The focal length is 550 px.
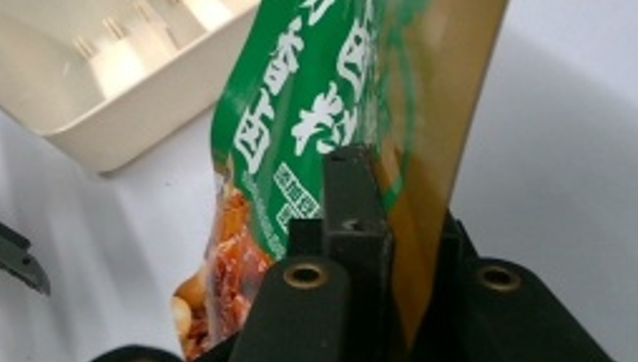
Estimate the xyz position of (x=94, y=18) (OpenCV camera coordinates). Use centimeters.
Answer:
(-16.0, -11.5, 37.9)

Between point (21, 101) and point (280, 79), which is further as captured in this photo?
point (21, 101)

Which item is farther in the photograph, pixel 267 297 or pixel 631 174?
pixel 631 174

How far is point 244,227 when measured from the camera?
183 mm

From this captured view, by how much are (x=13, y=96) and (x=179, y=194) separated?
10.6cm

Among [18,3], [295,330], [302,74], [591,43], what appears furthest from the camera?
[18,3]

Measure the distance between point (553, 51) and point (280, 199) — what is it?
184 millimetres

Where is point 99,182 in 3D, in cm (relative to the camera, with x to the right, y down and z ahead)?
(-12.9, 0.1, 31.8)

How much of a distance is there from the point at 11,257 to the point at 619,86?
0.909 feet

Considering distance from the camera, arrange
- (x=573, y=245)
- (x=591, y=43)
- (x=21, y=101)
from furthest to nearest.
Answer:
(x=21, y=101) → (x=591, y=43) → (x=573, y=245)

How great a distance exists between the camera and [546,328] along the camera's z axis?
6.2cm

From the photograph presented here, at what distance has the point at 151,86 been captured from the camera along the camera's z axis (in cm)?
28.3

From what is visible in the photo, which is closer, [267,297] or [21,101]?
[267,297]

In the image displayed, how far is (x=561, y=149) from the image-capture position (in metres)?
0.24

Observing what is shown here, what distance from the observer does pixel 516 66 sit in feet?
0.91

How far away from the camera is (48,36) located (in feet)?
1.21

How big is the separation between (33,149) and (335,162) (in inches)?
12.28

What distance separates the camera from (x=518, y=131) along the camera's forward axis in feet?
0.83

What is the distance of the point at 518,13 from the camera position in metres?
0.30

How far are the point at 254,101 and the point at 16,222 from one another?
21.7cm

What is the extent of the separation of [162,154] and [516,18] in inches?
8.42

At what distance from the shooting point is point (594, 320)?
0.20 metres

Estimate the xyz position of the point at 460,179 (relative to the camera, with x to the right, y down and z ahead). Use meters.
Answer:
(0.065, -0.001, 0.250)
